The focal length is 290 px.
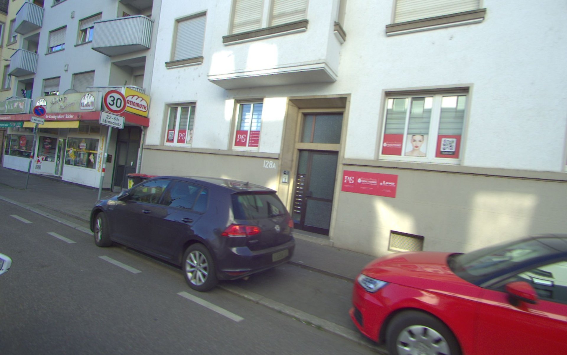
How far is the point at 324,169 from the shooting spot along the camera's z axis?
8.15 metres

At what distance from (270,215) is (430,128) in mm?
4434

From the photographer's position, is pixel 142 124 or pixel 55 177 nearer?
pixel 142 124

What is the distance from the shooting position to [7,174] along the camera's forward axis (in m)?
17.0

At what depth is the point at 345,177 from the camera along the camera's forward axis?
725 cm

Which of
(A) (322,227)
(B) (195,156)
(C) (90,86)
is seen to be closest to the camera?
(A) (322,227)

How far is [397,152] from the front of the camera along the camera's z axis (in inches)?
271

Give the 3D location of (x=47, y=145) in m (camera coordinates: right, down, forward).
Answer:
(-14.01, -2.29, 17.18)

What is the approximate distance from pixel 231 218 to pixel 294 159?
16.2 ft

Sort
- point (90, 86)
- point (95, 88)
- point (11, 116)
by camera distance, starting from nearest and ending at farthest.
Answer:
point (95, 88) → point (90, 86) → point (11, 116)

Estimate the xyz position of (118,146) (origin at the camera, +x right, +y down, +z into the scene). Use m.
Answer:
(-7.78, -1.77, 13.66)

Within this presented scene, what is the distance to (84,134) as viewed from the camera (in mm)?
14335

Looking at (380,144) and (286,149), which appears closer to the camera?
(380,144)

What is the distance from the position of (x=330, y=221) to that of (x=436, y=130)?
129 inches

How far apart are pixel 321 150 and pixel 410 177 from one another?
8.24 feet

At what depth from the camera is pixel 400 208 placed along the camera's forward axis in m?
6.54

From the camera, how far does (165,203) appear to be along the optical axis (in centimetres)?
449

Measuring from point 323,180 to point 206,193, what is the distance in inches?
180

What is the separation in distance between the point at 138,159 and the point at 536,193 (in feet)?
40.7

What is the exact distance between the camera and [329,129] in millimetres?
8167

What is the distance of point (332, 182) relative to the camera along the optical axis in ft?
26.3

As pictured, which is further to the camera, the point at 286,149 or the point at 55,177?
the point at 55,177

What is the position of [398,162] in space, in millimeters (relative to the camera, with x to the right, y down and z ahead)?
(2671, -513, 6868)
